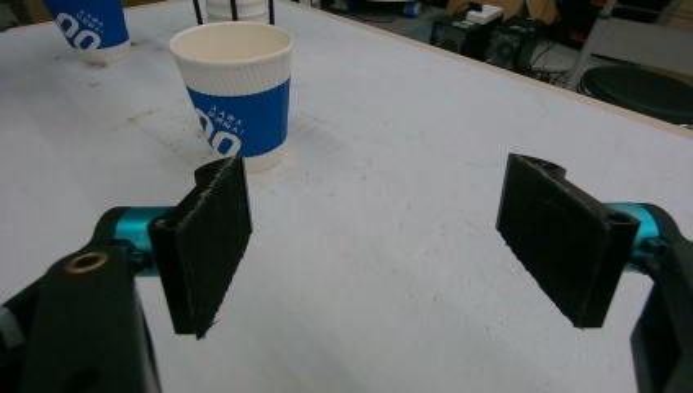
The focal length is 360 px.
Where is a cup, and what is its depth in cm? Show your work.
Position in the image: (237, 105)
Edges: (190, 96), (288, 96)
Size in the image = 288 − 190 = 98 px
True size ≈ 6.4 cm
Depth = focal length × true size / size in the image = 360 × 6.4 / 98 = 23.5 cm
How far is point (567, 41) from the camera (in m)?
2.394
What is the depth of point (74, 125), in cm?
31.4
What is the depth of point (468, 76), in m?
0.432
